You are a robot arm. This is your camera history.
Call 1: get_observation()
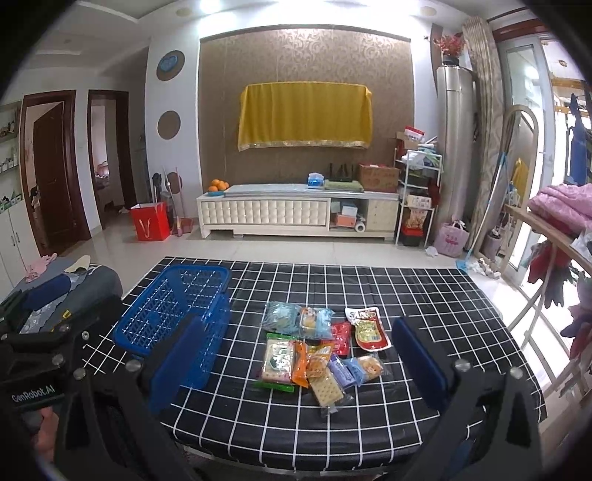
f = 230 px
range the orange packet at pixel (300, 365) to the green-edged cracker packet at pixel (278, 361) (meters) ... 0.05
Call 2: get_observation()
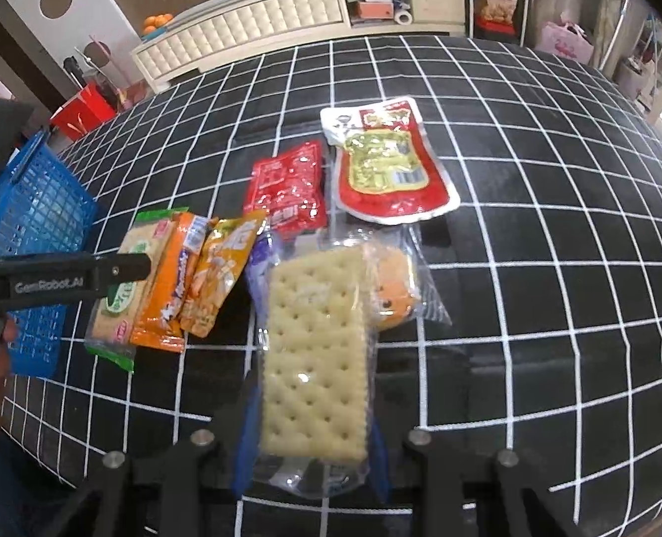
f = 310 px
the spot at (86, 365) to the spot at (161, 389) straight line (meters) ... 0.11
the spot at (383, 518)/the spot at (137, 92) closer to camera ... spot at (383, 518)
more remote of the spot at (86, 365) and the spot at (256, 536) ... spot at (86, 365)
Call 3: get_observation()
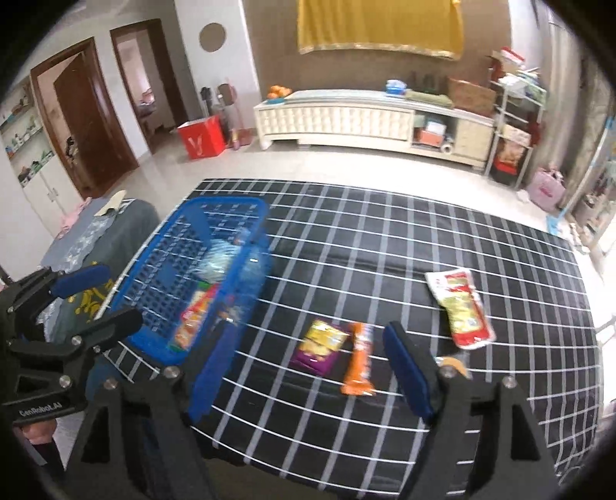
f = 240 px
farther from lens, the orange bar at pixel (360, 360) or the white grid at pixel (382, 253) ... white grid
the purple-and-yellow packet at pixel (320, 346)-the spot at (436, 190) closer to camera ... purple-and-yellow packet at pixel (320, 346)
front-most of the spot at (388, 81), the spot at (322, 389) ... spot at (322, 389)
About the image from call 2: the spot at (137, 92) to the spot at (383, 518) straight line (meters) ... 2.39
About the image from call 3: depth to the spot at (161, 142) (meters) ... 2.74
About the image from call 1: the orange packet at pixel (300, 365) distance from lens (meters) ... 0.37
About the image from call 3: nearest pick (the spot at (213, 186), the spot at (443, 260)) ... spot at (443, 260)
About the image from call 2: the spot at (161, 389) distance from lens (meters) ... 0.18
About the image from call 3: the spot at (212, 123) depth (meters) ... 1.65
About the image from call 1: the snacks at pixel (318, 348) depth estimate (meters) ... 0.43
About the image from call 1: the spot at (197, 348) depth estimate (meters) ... 0.10
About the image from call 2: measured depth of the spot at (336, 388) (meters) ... 0.09
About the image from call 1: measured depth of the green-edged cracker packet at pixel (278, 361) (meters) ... 0.39
